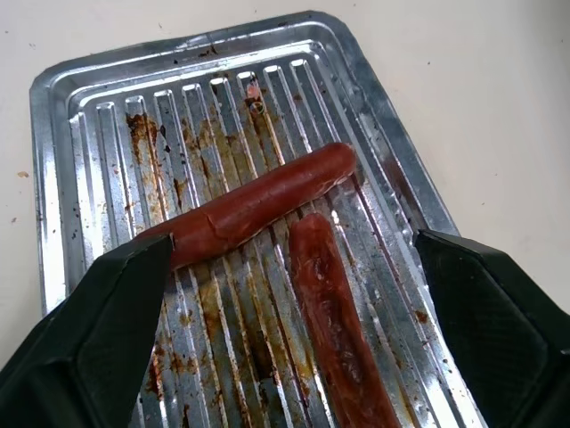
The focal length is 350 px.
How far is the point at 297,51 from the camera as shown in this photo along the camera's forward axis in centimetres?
17.8

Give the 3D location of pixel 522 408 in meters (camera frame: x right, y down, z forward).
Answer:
(0.042, 0.034, 0.060)

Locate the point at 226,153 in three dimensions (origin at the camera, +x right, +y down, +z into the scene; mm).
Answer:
(-24, -26, 159)

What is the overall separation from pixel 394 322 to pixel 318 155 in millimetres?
70

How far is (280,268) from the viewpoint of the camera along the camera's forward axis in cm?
13.8

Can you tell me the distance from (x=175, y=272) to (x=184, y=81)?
0.093 meters

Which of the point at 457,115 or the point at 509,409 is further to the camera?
the point at 457,115

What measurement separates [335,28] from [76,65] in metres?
0.121

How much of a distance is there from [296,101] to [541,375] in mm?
142

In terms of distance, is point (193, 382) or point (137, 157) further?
point (137, 157)

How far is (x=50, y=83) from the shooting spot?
153mm

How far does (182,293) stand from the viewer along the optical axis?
0.134 m

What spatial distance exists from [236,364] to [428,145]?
124 mm

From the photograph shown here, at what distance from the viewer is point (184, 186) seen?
0.153m

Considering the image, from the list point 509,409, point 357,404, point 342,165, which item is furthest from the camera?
point 342,165

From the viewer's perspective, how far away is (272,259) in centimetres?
13.9

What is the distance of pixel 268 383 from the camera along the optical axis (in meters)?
0.123

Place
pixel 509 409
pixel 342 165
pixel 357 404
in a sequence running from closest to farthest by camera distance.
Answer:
1. pixel 509 409
2. pixel 357 404
3. pixel 342 165

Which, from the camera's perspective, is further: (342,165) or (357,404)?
(342,165)

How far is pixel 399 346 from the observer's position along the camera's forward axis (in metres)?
0.128

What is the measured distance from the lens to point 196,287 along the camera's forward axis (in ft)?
0.442

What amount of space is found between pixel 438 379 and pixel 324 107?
0.122 metres

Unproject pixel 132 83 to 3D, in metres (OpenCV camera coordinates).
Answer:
(-0.070, -0.061, 0.167)
